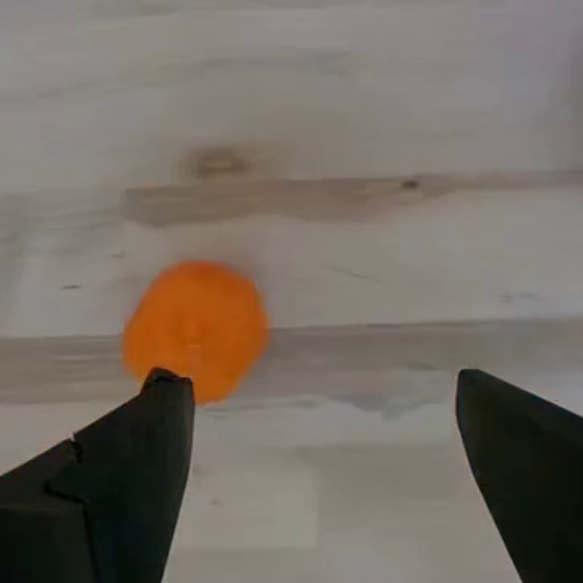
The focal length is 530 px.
To be in line with the small orange fruit, the fingertips should slide 33 mm left.
